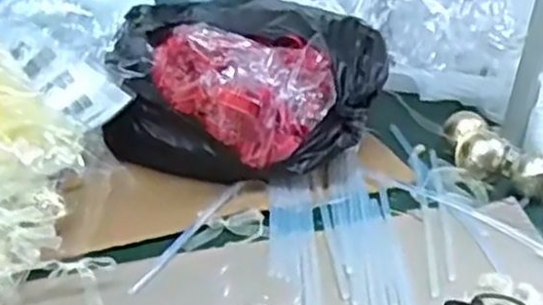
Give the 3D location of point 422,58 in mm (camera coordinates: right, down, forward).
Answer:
(223, -138, 1088)

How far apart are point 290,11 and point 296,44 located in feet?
0.265

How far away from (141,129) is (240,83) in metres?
0.134

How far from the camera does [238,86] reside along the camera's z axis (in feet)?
2.429

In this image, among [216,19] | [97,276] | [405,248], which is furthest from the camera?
[216,19]

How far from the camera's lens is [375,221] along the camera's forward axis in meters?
0.781

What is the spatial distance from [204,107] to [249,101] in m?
0.088

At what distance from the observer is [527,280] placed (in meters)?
0.705

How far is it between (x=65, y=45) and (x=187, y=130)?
0.652 feet

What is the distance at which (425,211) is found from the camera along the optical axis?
798 mm

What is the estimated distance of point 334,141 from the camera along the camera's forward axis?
2.663ft

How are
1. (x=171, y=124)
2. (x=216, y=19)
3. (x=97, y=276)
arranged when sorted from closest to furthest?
1. (x=97, y=276)
2. (x=171, y=124)
3. (x=216, y=19)

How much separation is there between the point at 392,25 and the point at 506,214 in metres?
0.382

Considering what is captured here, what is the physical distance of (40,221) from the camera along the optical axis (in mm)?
662

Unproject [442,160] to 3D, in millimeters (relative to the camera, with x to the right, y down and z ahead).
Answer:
(214, 10, 923)

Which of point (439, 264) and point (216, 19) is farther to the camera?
point (216, 19)

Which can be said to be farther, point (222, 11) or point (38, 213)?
point (222, 11)

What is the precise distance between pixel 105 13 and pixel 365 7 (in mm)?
367

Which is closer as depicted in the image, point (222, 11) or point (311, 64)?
point (311, 64)

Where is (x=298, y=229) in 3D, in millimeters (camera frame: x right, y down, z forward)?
(28, 78, 753)

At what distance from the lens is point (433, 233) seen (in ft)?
2.480

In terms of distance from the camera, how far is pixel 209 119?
0.793 metres

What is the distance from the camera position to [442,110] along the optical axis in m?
1.040
